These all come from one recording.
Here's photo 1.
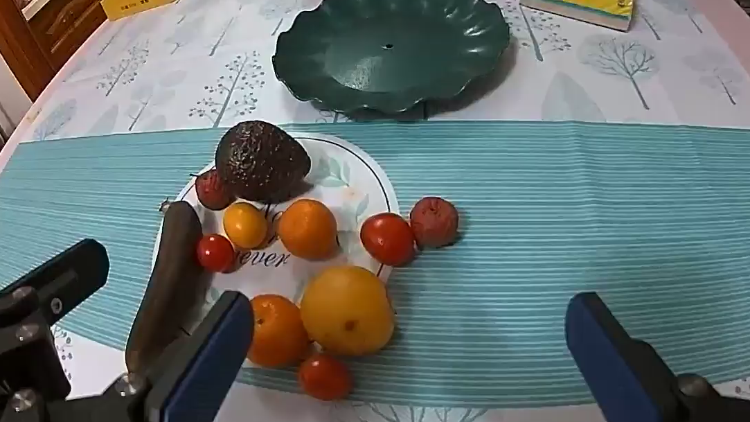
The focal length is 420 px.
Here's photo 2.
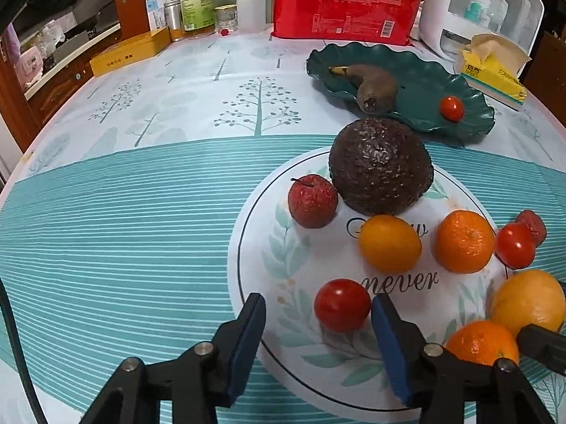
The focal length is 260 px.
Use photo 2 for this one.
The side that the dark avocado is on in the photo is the right.
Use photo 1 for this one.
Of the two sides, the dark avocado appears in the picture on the left.
